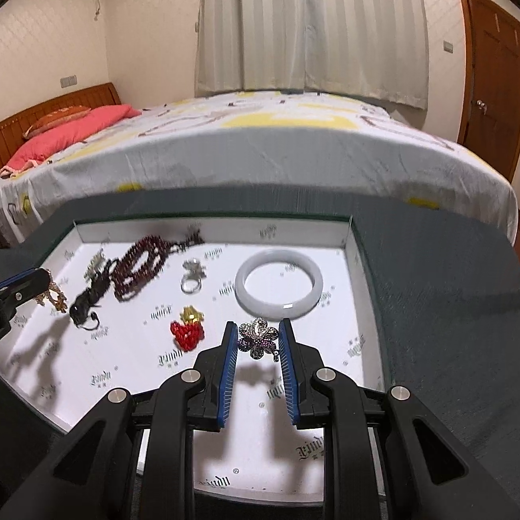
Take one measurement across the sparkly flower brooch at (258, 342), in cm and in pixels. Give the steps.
Actual span ~ 2.3 cm
Edge pixels: (258, 359), (260, 318)
Span in the image = sqrt((260 - 258)**2 + (359 - 318)**2) = 41 px
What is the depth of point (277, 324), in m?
0.167
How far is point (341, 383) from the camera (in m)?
0.072
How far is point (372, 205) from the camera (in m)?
0.324
